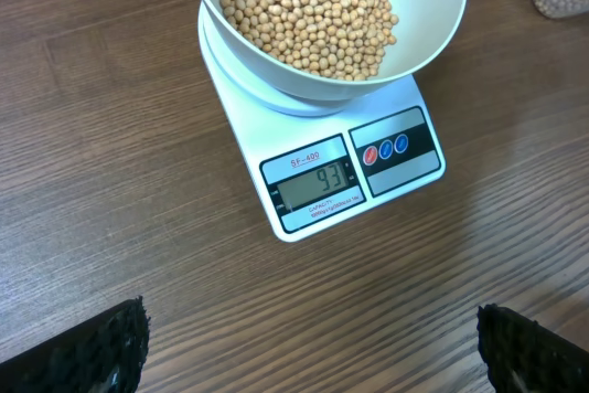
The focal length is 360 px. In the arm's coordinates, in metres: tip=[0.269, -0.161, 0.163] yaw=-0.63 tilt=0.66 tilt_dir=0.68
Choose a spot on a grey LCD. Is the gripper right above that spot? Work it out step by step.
Grey LCD: at (320, 184)
Going straight down, the gripper lands at: (271, 282)
Offset right in the image ≈ 0.032 m
Offset up in the image ≈ 0.070 m
Image right, in the arm's axes = (cos(yaw), sin(yaw)) = (cos(-0.63), sin(-0.63)) = (0.808, -0.589)
Image up, in the arm's axes = (-sin(yaw), cos(yaw)) = (0.589, 0.808)
Move = offset right × image right + offset up × image up = 0.032 × (0.808, -0.589) + 0.070 × (0.589, 0.808) = (0.067, 0.038) m
Goal = tip + move = (0.269, -0.161) + (0.067, 0.038) = (0.336, -0.123) m
Length of the move = √(0.067² + 0.038²) = 0.077 m
Lined up (within 0.02 m)? 0.077 ≥ 0.02, so no
